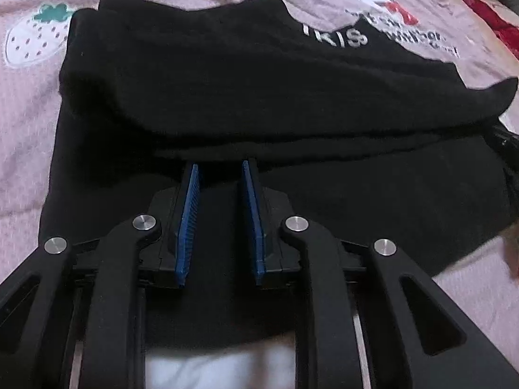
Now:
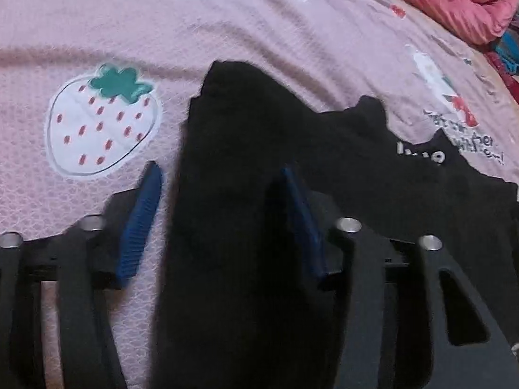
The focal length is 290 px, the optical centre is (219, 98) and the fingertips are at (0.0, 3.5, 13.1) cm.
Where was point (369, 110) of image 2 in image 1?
[266, 3]
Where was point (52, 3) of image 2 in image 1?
out of view
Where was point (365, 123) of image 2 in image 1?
[263, 15]
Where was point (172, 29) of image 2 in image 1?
out of view
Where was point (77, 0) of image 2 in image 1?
out of view
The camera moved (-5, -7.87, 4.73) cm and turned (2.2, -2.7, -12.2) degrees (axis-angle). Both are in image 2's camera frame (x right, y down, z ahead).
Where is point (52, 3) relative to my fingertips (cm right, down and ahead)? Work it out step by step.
Same point in image 1: out of view, so can't triangulate
Estimated depth ≈ 18.9 cm
Right of the camera ≈ -12.9 cm
Down from the camera ≈ -7.3 cm
From the fingertips = (right, down, depth) - fingertips = (-12.9, -7.3, 18.9) - (0.0, 3.5, 13.1) = (-12.9, -10.8, 5.8) cm
Would the fingertips close on that exact spot? no
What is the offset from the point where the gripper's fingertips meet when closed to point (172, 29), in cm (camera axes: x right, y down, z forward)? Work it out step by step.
Same point in image 1: out of view, so can't triangulate
Estimated depth ≈ 21.2 cm
Right of the camera ≈ -3.5 cm
Down from the camera ≈ -5.2 cm
From the fingertips = (right, down, depth) - fingertips = (-3.5, -5.2, 21.2) - (0.0, 3.5, 13.1) = (-3.5, -8.7, 8.1) cm
Would the fingertips close on that exact spot? no
